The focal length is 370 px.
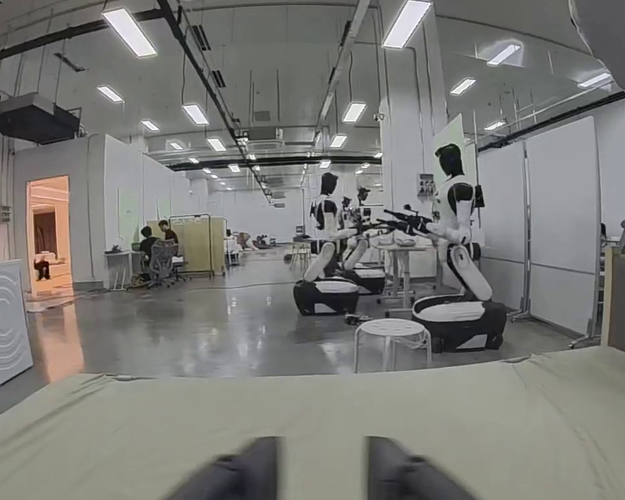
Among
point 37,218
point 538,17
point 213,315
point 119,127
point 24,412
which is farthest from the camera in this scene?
point 119,127

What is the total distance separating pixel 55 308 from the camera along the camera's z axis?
4.986 metres

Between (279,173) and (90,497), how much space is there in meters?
8.232

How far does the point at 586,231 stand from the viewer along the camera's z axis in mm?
2428

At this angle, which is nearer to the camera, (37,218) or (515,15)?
(515,15)

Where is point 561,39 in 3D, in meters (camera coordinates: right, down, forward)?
(5.493, -4.873, 6.323)

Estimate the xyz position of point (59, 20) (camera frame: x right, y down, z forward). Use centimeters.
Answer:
(-420.0, -392.4, 455.9)

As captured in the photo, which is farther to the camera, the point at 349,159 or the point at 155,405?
the point at 349,159

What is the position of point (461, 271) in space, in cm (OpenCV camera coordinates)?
(113.0, 15.5, 267.6)

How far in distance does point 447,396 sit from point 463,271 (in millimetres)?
1971

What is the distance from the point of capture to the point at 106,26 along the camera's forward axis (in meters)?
3.706

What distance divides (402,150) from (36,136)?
681.8 centimetres

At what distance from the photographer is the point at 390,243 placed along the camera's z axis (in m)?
4.292

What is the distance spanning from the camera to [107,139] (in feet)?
21.329

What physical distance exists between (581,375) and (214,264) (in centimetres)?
750.4

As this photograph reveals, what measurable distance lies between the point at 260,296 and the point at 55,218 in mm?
4885

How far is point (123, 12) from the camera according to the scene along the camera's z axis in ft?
10.434

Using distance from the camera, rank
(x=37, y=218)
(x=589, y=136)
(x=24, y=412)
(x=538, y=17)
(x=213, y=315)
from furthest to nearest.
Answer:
(x=37, y=218)
(x=538, y=17)
(x=213, y=315)
(x=589, y=136)
(x=24, y=412)

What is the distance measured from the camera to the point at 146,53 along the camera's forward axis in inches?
167.14

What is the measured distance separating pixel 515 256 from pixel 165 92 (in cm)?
812.0

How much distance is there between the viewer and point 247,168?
8.290 m

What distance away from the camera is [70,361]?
260.1cm

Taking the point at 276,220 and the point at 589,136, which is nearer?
the point at 589,136
